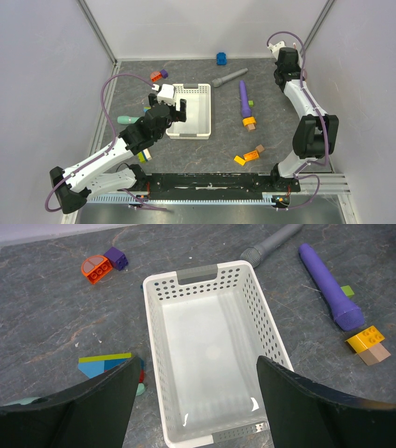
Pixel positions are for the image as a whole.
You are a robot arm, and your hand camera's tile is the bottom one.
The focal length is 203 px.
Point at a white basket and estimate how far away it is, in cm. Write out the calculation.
Position in the image: (149, 317)
Opposite edges: (153, 364), (283, 343)
Size in pixels = sqrt((283 - 153)^2 + (364 - 343)^2) = 132 px
Actual size: about 20.9 cm
Distance = focal length * actual size / size in pixels = 203 * 20.9 / 132 = 32.1 cm
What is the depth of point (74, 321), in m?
0.43
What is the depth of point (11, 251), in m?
0.50
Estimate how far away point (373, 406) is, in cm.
6.0
